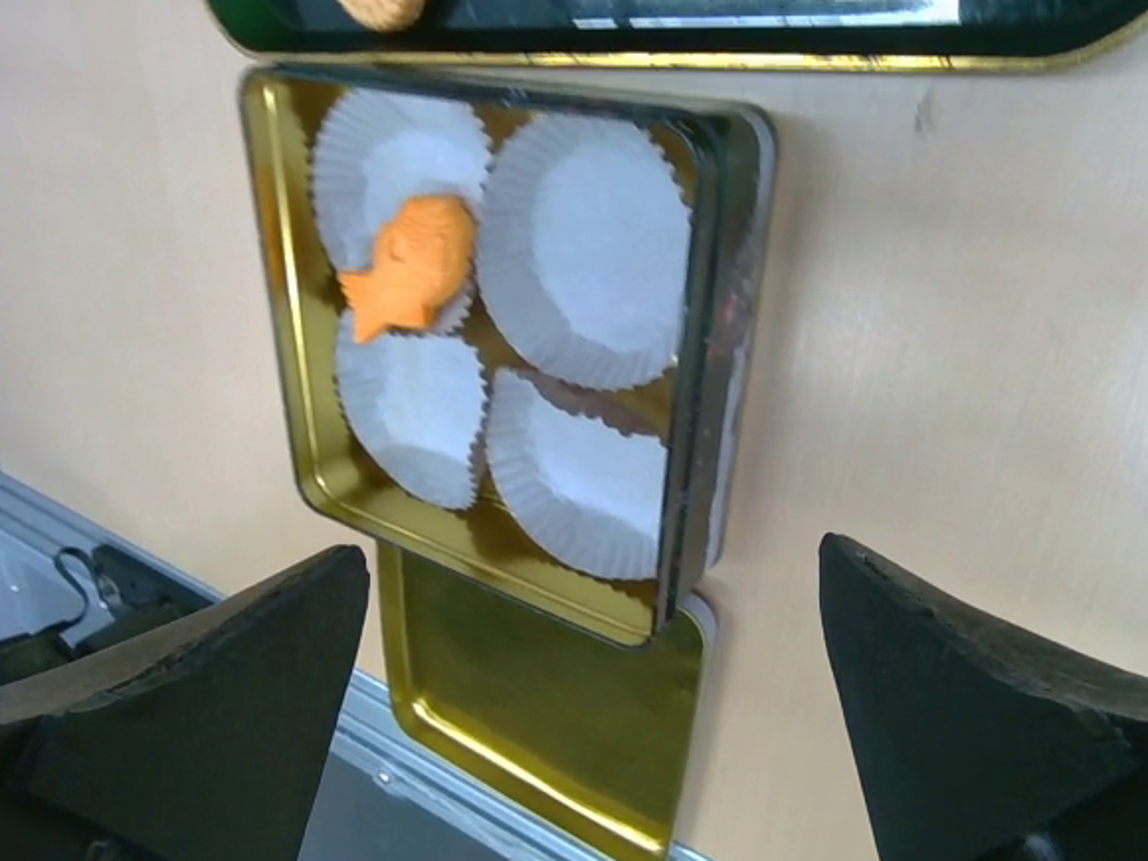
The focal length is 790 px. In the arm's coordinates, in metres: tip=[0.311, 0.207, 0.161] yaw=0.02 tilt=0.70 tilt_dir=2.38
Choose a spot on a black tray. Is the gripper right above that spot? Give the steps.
Black tray: pixel (555, 20)
Going straight down, the gripper lands at: (810, 377)
Error right in the image ≈ -0.086 m
Error up in the image ≈ 0.107 m
Image right, in the arm's axes = (cos(yaw), sin(yaw)) = (cos(0.02), sin(0.02)) = (1.000, 0.020)
Image up, in the arm's axes = (-sin(yaw), cos(yaw)) = (-0.020, 1.000)
Move = error right · image right + error up · image up = -0.086 · (1.000, 0.020) + 0.107 · (-0.020, 1.000) = (-0.088, 0.105) m
New position = tip + move = (0.311, 0.207) + (-0.088, 0.105) = (0.223, 0.312) m
Distance to move = √((-0.088)² + 0.105²) = 0.137 m
Lined up (within 0.02 m)? 0.137 ≥ 0.02, so no
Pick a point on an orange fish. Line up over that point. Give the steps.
Orange fish: pixel (422, 252)
Going straight down, the gripper lands at: (810, 377)
Error right in the image ≈ -0.133 m
Error up in the image ≈ 0.036 m
Image right, in the arm's axes = (cos(yaw), sin(yaw)) = (cos(0.02), sin(0.02)) = (1.000, 0.020)
Image up, in the arm's axes = (-sin(yaw), cos(yaw)) = (-0.020, 1.000)
Move = error right · image right + error up · image up = -0.133 · (1.000, 0.020) + 0.036 · (-0.020, 1.000) = (-0.134, 0.033) m
New position = tip + move = (0.311, 0.207) + (-0.134, 0.033) = (0.177, 0.240) m
Distance to move = √((-0.134)² + 0.033²) = 0.138 m
Already lined up (within 0.02 m)? 0.138 ≥ 0.02, so no
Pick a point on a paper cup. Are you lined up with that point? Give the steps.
Paper cup: pixel (584, 232)
Going straight down, the gripper lands at: (810, 377)
Error right in the image ≈ -0.077 m
Error up in the image ≈ 0.043 m
Image right, in the arm's axes = (cos(yaw), sin(yaw)) = (cos(0.02), sin(0.02)) = (1.000, 0.020)
Image up, in the arm's axes = (-sin(yaw), cos(yaw)) = (-0.020, 1.000)
Move = error right · image right + error up · image up = -0.077 · (1.000, 0.020) + 0.043 · (-0.020, 1.000) = (-0.078, 0.041) m
New position = tip + move = (0.311, 0.207) + (-0.078, 0.041) = (0.233, 0.248) m
Distance to move = √((-0.078)² + 0.041²) = 0.088 m
Lined up (within 0.02 m)? 0.088 ≥ 0.02, so no
